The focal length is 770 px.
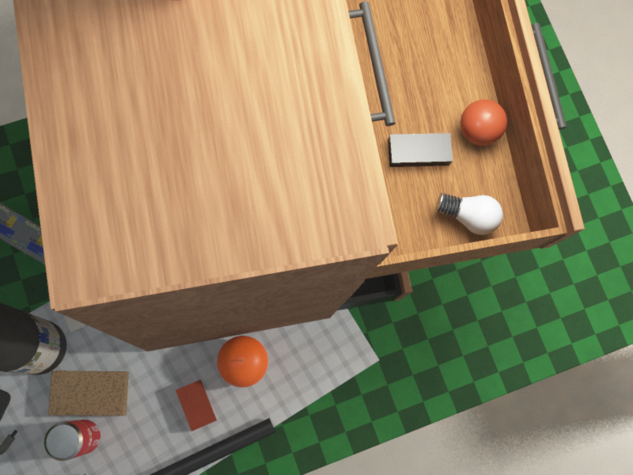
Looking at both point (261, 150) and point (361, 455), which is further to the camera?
point (361, 455)

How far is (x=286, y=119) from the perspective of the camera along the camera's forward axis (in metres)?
0.719

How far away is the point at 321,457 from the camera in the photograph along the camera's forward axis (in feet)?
3.999

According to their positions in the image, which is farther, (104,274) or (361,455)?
(361,455)

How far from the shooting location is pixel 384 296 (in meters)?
1.185

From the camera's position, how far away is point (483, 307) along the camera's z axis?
50.76 inches

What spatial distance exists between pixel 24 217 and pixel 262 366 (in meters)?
0.448

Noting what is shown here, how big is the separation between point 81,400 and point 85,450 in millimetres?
99

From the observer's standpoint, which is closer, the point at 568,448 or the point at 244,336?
the point at 244,336

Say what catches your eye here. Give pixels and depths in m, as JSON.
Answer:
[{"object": "box", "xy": [89, 393], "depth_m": 1.187}, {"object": "block", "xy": [195, 405], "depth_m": 1.198}, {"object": "bulb", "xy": [472, 211], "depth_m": 0.908}, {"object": "ball", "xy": [483, 122], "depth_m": 0.919}]

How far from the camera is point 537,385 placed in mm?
2052

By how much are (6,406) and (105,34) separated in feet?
2.337

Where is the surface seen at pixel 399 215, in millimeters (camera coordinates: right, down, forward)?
(102, -27, 944)

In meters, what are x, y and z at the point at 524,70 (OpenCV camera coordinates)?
(0.245, -0.197, 0.904)

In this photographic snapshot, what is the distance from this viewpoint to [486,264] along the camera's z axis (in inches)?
51.39

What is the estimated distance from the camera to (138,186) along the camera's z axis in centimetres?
69.5

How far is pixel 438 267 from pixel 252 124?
659mm

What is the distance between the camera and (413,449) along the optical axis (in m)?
1.993
